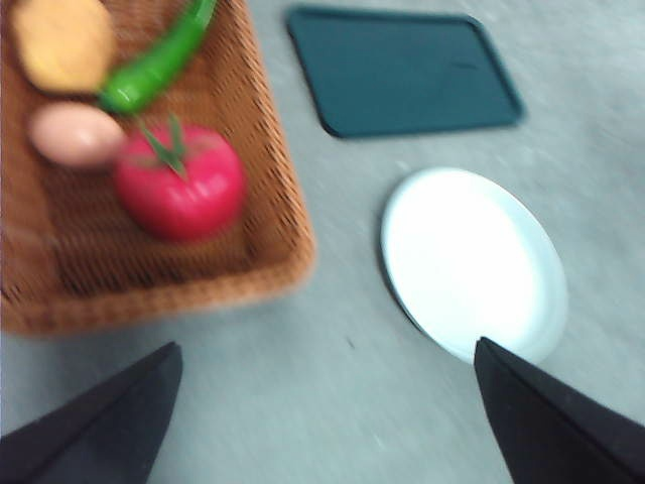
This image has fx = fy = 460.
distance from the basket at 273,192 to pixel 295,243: 4.8 cm
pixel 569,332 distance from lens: 44.6 cm
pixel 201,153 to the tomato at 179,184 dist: 2.5 cm
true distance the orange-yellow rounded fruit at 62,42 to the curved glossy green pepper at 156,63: 6.6 cm
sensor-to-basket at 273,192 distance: 33.8 cm
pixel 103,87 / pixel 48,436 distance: 32.2 cm
